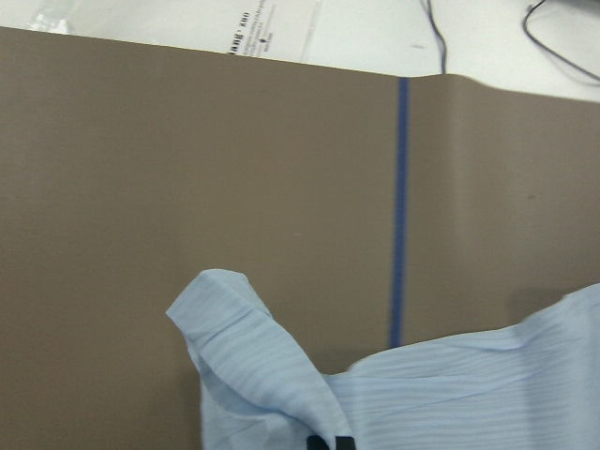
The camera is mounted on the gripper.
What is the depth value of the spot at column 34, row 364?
11.9 inches
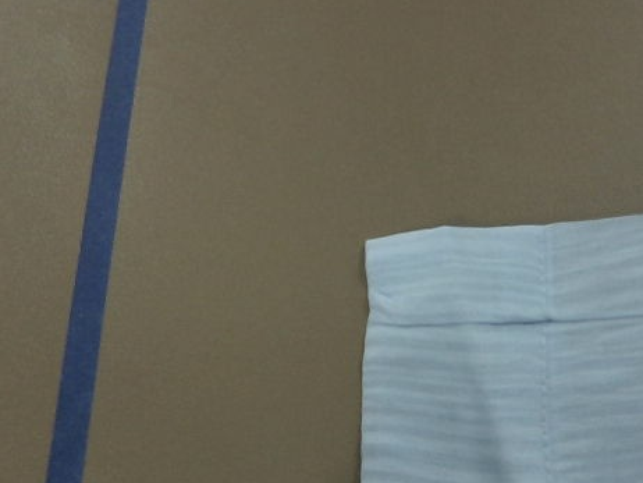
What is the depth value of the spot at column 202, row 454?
6.8 inches
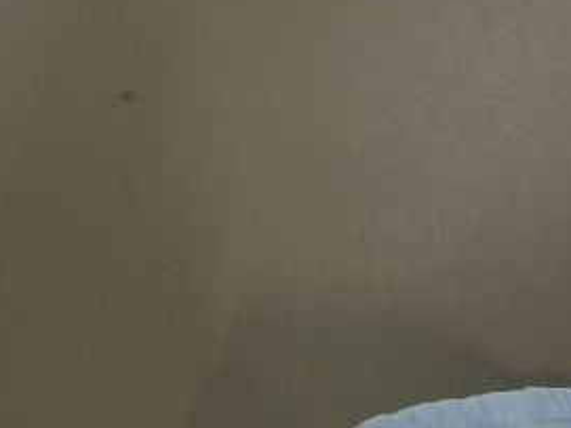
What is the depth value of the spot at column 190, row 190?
9.8 inches
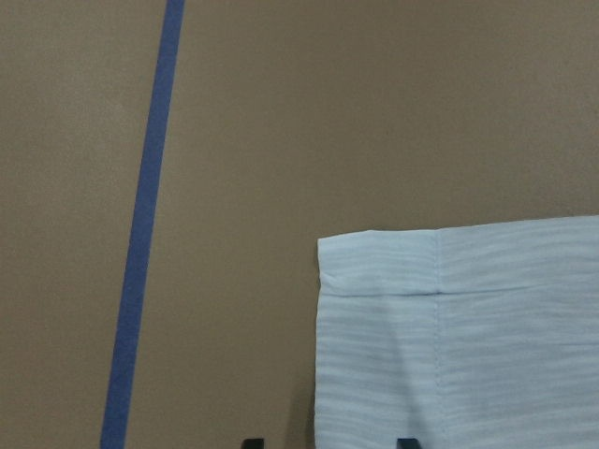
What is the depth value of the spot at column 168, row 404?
6.8 inches
